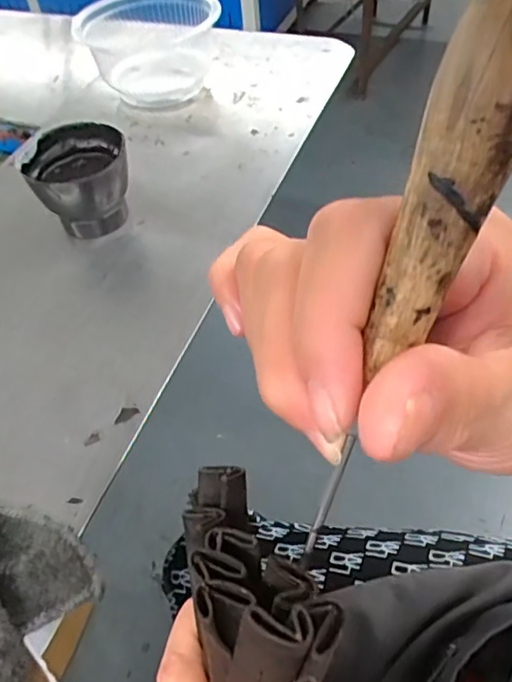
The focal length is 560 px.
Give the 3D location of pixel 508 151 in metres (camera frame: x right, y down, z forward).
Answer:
(0.043, -0.032, 0.094)

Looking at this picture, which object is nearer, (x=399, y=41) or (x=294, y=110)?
(x=294, y=110)

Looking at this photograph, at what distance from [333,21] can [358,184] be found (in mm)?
566

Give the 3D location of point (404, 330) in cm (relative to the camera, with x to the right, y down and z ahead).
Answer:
(2.9, -0.2, 11.0)

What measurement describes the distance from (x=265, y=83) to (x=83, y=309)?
27.4 centimetres

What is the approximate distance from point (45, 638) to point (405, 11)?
2.422 meters

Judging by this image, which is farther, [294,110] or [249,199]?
[294,110]

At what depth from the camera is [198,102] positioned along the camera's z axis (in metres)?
0.464

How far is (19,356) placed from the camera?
307mm

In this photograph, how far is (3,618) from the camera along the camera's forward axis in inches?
8.29

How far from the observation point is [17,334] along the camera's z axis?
317mm

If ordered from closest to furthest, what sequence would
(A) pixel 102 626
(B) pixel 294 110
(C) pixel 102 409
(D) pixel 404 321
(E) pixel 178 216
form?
(D) pixel 404 321, (C) pixel 102 409, (E) pixel 178 216, (B) pixel 294 110, (A) pixel 102 626

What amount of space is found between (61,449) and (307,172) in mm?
1665

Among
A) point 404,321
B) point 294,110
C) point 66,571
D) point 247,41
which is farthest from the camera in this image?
point 247,41

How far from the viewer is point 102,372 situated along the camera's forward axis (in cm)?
29.8

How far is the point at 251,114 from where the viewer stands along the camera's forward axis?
0.443 metres

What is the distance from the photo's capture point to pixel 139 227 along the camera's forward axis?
37.1 cm

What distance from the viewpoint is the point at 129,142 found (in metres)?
0.431

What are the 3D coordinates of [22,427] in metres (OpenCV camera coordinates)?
(-0.113, 0.042, 0.278)

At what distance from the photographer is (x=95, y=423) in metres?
0.276

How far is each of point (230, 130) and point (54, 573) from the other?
33.7 cm

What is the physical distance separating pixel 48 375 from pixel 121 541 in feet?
3.083

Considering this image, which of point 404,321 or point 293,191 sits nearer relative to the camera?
point 404,321
